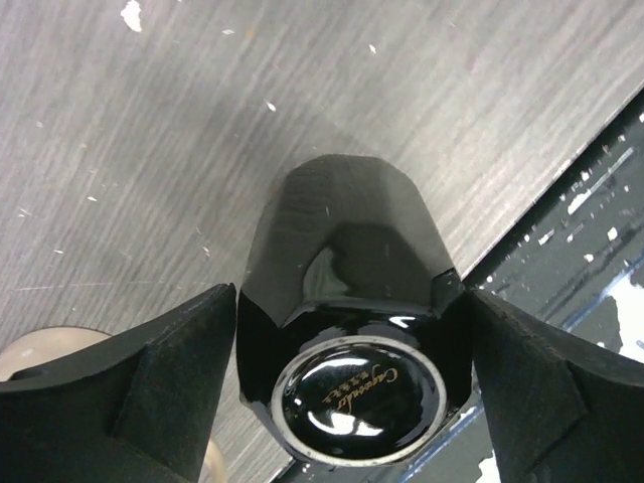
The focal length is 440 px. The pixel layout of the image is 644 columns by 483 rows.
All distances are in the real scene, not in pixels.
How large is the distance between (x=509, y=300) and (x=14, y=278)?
0.838 ft

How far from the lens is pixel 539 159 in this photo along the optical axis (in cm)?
19.8

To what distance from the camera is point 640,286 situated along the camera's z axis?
0.222 m

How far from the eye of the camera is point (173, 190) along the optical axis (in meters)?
0.208

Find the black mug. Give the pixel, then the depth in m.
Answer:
(353, 302), 0.111 m

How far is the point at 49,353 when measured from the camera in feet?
0.730

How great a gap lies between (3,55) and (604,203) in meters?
0.275

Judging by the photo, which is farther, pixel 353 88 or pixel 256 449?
pixel 256 449

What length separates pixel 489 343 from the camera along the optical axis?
0.399 feet

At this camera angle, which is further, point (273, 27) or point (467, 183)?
point (467, 183)

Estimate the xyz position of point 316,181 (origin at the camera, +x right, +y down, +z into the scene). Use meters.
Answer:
(-0.002, -0.024, 0.175)

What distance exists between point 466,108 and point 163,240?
0.156 metres

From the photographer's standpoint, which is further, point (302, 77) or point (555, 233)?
point (555, 233)

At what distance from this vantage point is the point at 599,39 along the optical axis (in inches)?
6.94

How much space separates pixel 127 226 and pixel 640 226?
256 mm

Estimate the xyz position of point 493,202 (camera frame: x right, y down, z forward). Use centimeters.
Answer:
(8.4, -1.9, 20.7)

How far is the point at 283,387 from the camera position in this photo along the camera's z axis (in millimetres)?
112

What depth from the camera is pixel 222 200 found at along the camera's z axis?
0.209 metres
